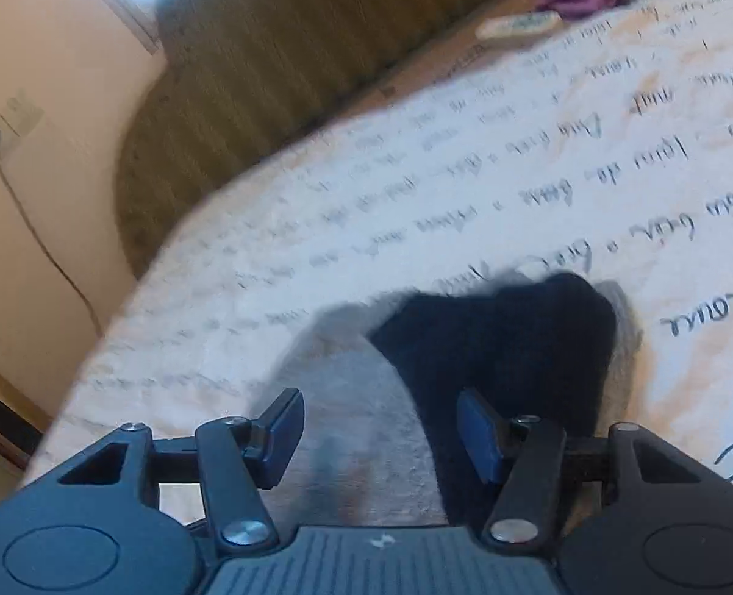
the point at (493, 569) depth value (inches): 1.9
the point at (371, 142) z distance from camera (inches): 19.5
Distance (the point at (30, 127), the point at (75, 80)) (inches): 5.8
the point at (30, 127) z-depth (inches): 30.3
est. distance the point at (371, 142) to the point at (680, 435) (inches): 17.4
